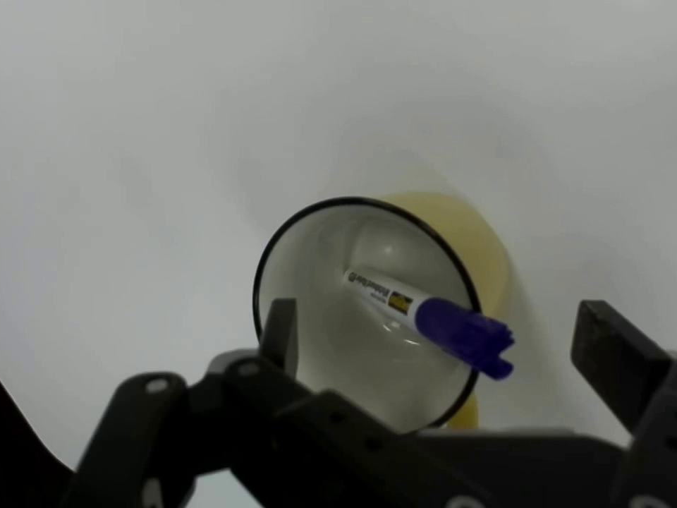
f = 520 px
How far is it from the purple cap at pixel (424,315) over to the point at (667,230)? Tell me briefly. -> Estimated: 11.9 centimeters.
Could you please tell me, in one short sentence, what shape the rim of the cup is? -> The rim of the cup is round.
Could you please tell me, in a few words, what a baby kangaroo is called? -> It's called a joey.
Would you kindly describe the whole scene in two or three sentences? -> A cup with a dark rim and a pale yellow outside sits on a plain white surface, with a capped marker resting inside it. Dark gripper parts reach in from the bottom and right of the view, on either side of the cup.
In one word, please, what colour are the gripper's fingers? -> Black
